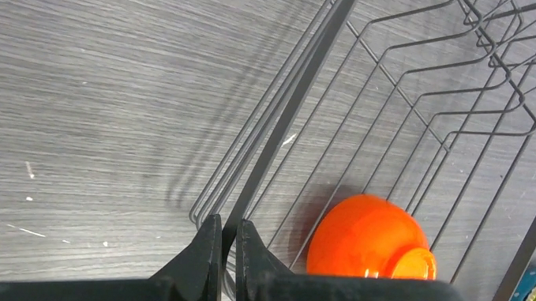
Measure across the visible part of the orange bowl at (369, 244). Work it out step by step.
Actual size ≈ 8.3 cm
Edge pixels: (314, 233), (426, 238)
Size in the image = √((426 − 314)² + (238 − 233)²) = 112 px
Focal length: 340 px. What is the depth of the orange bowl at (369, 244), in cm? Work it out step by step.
Distance from the camera = focal length × actual size ÷ size in the image = 340 × 8.3 ÷ 112 = 25.2 cm
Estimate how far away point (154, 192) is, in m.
0.24
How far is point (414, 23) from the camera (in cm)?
32.7
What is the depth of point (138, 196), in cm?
23.9
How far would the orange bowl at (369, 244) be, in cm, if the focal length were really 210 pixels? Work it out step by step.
Distance from the camera = focal length × actual size ÷ size in the image = 210 × 8.3 ÷ 112 = 15.6 cm
